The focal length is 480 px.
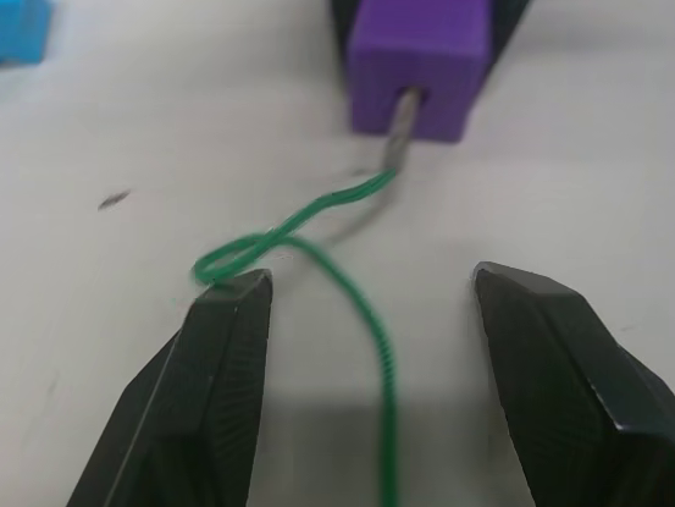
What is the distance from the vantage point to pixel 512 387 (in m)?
0.078

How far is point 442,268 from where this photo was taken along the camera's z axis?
10.4 cm

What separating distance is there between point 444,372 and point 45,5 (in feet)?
0.556

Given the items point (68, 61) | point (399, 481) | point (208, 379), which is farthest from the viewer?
point (68, 61)

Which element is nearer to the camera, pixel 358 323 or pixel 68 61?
pixel 358 323

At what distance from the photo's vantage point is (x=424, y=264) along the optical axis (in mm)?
105

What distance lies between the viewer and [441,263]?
0.105m

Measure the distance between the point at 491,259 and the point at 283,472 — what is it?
0.060 metres

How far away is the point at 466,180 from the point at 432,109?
0.062 ft

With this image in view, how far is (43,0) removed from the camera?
15.3 centimetres

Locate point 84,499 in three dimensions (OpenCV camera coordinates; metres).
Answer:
(-0.029, 0.028, 0.055)

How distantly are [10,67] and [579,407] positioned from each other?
0.178 metres

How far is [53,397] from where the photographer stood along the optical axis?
0.098m

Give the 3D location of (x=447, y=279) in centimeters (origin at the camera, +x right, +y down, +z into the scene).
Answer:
(2.4, 0.5, 10.3)

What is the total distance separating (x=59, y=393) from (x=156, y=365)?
0.046 m

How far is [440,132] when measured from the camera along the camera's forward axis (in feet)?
0.386

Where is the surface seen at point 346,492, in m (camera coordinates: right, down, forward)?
(0.002, 0.042, 0.086)

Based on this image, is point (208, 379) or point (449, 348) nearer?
point (208, 379)

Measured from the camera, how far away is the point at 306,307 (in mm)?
103

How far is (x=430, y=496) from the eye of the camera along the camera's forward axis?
85 mm

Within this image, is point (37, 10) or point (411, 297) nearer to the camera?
point (411, 297)

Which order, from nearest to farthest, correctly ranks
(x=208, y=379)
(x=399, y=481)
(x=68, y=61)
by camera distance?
(x=208, y=379)
(x=399, y=481)
(x=68, y=61)

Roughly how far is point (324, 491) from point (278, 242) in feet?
0.169
